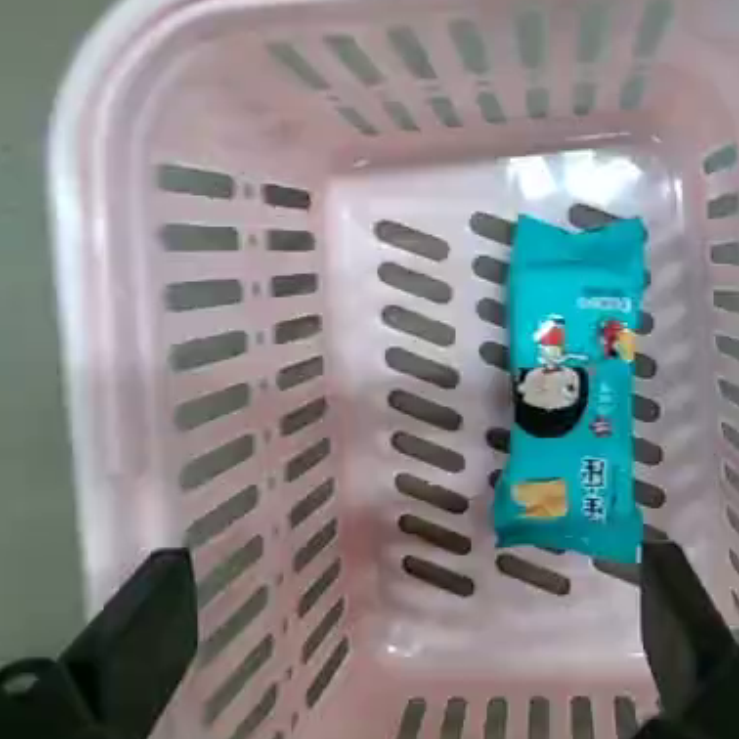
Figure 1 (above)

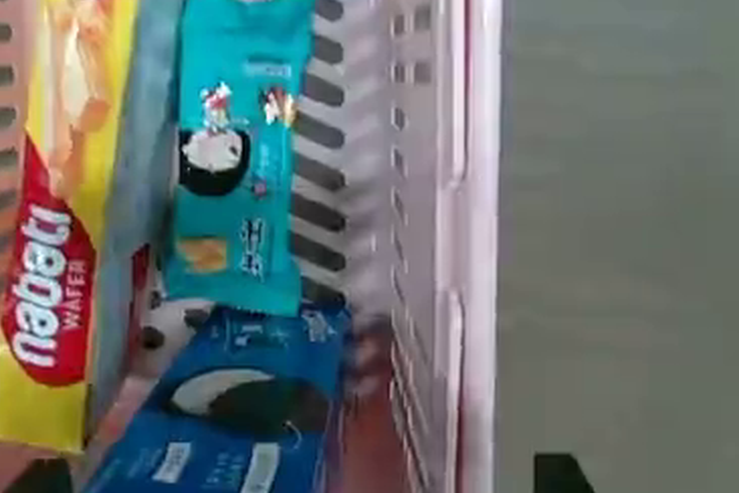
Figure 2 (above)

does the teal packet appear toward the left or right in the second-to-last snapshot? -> Right.
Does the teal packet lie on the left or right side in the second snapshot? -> Left.
